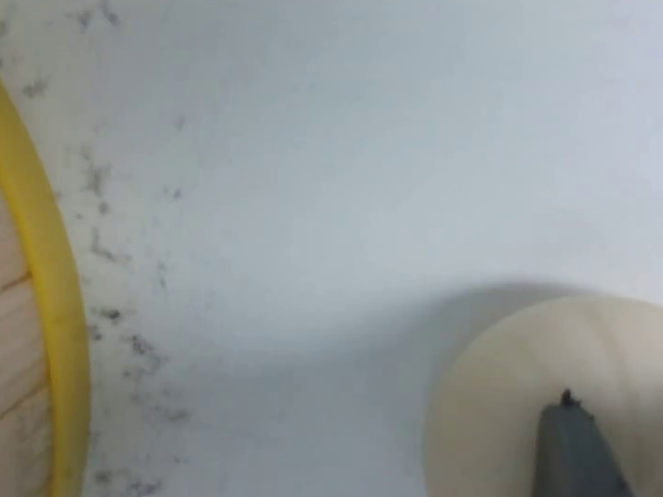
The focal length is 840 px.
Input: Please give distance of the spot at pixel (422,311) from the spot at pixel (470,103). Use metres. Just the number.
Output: 0.036
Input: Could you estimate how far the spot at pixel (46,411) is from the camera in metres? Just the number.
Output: 0.134
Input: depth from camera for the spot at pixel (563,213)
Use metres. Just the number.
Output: 0.142
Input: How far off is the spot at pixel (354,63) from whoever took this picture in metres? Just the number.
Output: 0.140
